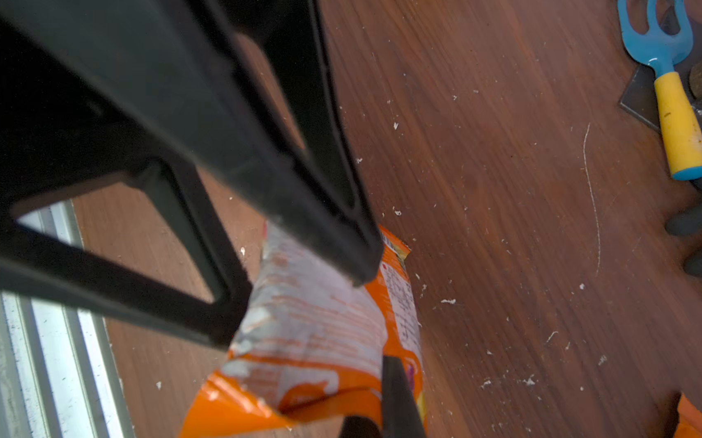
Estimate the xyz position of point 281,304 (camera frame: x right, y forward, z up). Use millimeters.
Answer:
(-18, 74, -21)

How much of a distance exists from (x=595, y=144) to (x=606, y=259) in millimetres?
109

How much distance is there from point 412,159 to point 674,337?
0.901 feet

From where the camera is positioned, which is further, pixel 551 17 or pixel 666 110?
pixel 551 17

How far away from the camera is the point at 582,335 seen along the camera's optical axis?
0.746 feet

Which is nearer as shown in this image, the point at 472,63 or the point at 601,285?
the point at 601,285

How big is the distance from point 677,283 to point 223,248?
37.2 centimetres

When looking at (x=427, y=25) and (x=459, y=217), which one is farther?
(x=427, y=25)

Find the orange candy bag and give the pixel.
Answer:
(316, 325)

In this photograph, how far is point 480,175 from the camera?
259 millimetres

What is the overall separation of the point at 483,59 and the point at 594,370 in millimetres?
295

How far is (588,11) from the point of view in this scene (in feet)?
0.968

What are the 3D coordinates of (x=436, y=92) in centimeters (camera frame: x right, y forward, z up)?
(8.9, 27.9, 12.2)

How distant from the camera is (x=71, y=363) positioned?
23.4cm

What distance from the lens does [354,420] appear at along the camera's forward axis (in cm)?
6.8

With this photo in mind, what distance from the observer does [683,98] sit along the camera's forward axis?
0.243 meters

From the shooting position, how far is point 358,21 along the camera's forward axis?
0.978ft

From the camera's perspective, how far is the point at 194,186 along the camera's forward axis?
0.098m
